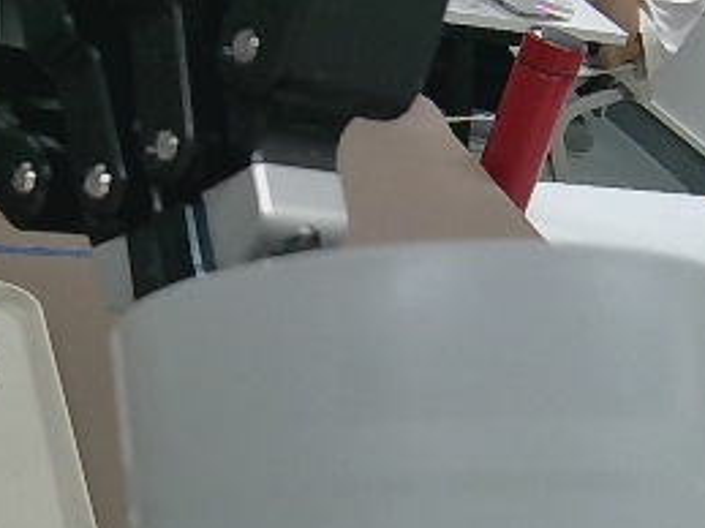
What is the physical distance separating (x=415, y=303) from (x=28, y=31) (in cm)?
10.4

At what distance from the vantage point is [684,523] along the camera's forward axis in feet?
0.43

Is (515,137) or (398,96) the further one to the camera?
(515,137)

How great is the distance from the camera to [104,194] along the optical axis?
0.620ft

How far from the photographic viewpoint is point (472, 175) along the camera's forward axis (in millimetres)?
1237

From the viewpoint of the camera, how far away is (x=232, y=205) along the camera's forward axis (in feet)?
0.57

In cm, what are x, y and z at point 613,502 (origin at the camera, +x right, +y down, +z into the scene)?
(2.6, 2.4, 12.8)

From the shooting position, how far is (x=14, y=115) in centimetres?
22.0

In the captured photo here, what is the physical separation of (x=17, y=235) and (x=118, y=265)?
76.2cm

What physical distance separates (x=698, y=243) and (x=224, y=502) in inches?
55.76

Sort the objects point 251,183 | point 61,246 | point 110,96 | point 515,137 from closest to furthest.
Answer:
point 251,183 < point 110,96 < point 61,246 < point 515,137

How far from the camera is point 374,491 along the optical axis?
0.413ft

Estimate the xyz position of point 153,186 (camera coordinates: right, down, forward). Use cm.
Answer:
(-3.0, -1.2, 18.6)

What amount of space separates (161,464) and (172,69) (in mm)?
64

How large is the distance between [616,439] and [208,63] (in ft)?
0.27

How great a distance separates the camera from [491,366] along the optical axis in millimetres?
126

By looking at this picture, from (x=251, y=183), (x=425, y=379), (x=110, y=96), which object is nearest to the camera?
(x=425, y=379)

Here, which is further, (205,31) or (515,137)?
(515,137)

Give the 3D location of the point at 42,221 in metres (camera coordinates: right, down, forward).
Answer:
(-0.051, -0.007, 0.207)

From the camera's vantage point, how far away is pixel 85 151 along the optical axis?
0.639ft

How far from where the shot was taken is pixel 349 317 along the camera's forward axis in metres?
0.13
